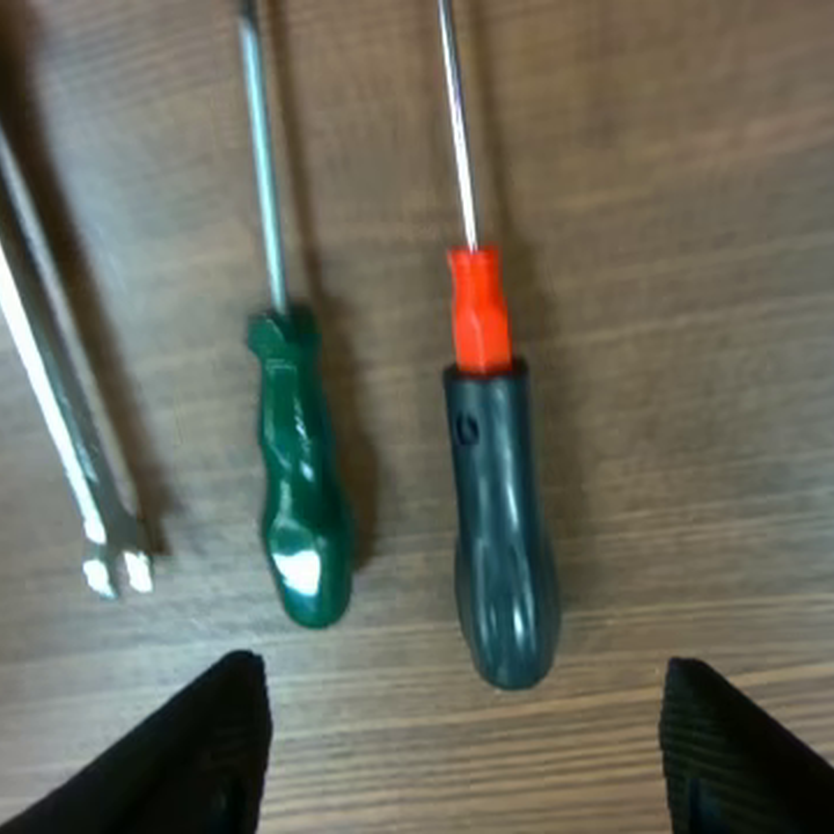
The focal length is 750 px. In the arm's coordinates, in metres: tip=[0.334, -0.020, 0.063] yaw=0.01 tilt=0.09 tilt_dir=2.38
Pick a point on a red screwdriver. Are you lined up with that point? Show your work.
Red screwdriver: at (503, 552)
Going straight down, the gripper lands at: (482, 488)
Error right in the image ≈ 0.005 m
Error up in the image ≈ -0.014 m
Image right, in the arm's axes = (cos(yaw), sin(yaw)) = (cos(0.01), sin(0.01)) = (1.000, 0.010)
Image up, in the arm's axes = (-sin(yaw), cos(yaw)) = (-0.010, 1.000)
Move = error right × image right + error up × image up = 0.005 × (1.000, 0.010) + (-0.014) × (-0.010, 1.000) = (0.005, -0.014) m
Target = tip + move = (0.334, -0.020) + (0.005, -0.014) = (0.339, -0.034) m
Length of the move = √(0.005² + (-0.014)²) = 0.015 m
Lined up (within 0.02 m)? 0.015 < 0.02, so yes
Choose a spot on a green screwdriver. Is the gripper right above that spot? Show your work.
Green screwdriver: at (309, 517)
Going straight down, the gripper lands at: (482, 488)
Error right in the image ≈ -0.036 m
Error up in the image ≈ -0.011 m
Image right, in the arm's axes = (cos(yaw), sin(yaw)) = (cos(0.01), sin(0.01)) = (1.000, 0.010)
Image up, in the arm's axes = (-sin(yaw), cos(yaw)) = (-0.010, 1.000)
Move = error right × image right + error up × image up = -0.036 × (1.000, 0.010) + (-0.011) × (-0.010, 1.000) = (-0.036, -0.011) m
Target = tip + move = (0.334, -0.020) + (-0.036, -0.011) = (0.298, -0.031) m
Length of the move = √((-0.036)² + (-0.011)²) = 0.038 m
Lined up (within 0.02 m)? 0.038 ≥ 0.02, so no
